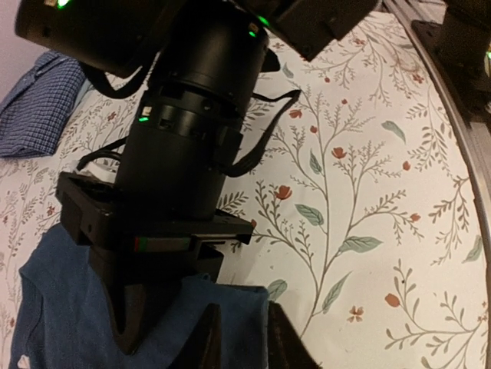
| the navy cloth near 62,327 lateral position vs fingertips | left: 5.1 inches |
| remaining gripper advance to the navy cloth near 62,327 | 0.6 inches |
